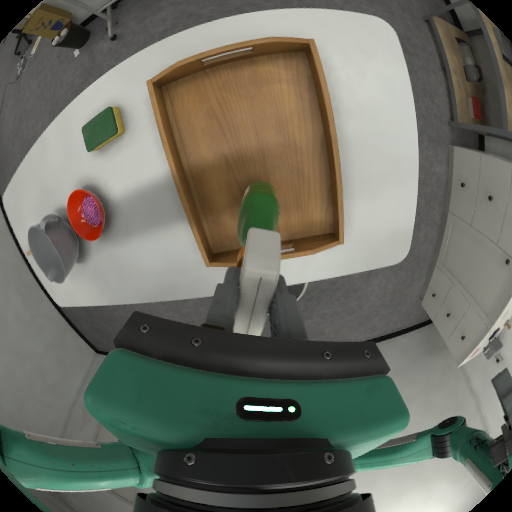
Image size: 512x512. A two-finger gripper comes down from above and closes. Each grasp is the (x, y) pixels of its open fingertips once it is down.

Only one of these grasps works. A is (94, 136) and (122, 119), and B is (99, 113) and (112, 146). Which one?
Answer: B

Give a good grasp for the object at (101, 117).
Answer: [[108, 147], [118, 105]]

